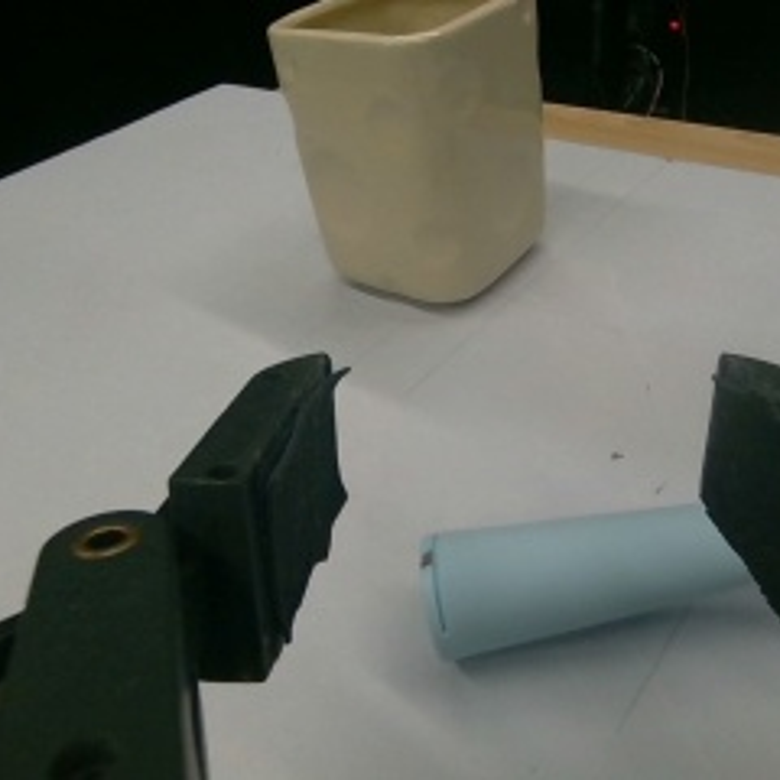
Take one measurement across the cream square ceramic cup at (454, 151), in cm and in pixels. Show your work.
Real size: about 9.4 cm
Edges: (300, 151), (541, 151)
Apparent size = 541 - 300 = 241 px
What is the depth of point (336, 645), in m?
0.18
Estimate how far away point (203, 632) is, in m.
0.07
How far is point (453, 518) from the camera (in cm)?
20.9
